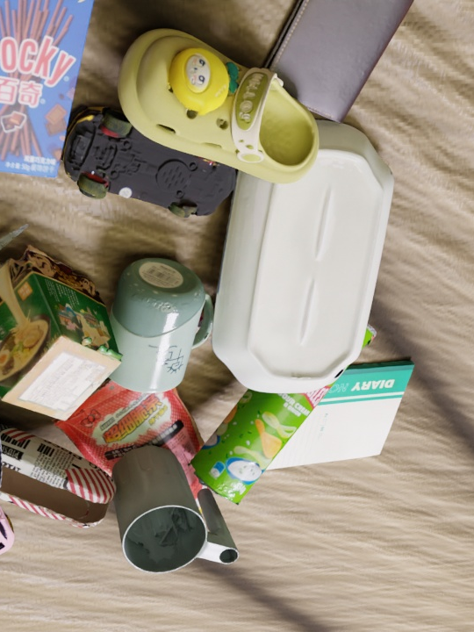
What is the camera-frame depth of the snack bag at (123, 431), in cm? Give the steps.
Edge pixels: (57, 421), (194, 455)
True span parallel to the image plane: about 15.3 cm
Span in pixels = sqrt((194 - 57)^2 + (455 - 421)^2) = 141 px
Focal length: about 810 px
Depth = focal length * true span / span in pixels = 810 * 15.3 / 141 = 87.9 cm
